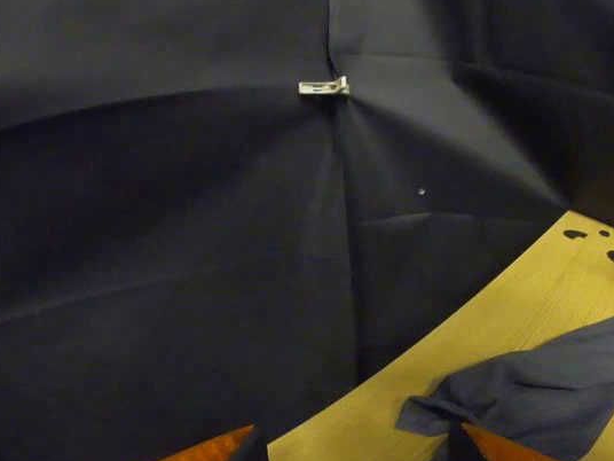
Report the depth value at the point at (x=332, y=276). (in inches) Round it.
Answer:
29 inches.
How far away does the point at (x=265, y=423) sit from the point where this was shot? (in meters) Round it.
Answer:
0.72 meters.
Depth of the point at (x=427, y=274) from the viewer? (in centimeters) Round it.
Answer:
77 centimeters.
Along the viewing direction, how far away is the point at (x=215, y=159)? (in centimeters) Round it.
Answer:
56 centimeters.
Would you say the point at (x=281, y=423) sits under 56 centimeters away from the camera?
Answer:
No.
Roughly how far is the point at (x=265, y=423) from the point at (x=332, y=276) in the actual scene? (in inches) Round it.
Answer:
16 inches.
